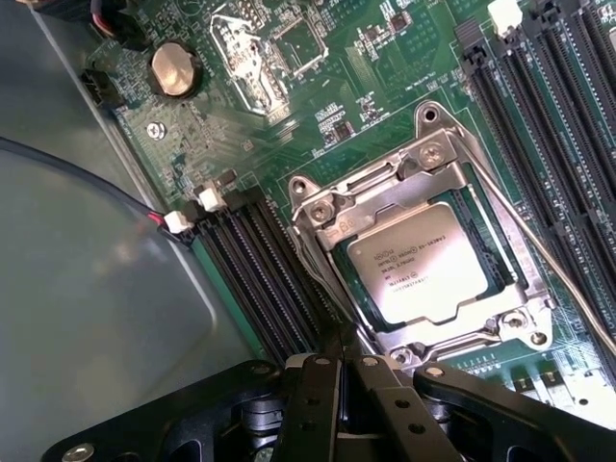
How far is the cpu at pixel column 429, row 263 from where the picture was taken? Tell me briefly. -> It's about 0.14 m away.
distance from the cpu at pixel column 429, row 263 to the green motherboard at pixel column 338, row 107? Tell me briefly. -> About 0.07 m apart.
Along the viewing direction, how far away is the green motherboard at pixel column 338, row 107? Tell me briefly. -> The green motherboard at pixel column 338, row 107 sits about 0.14 m away.
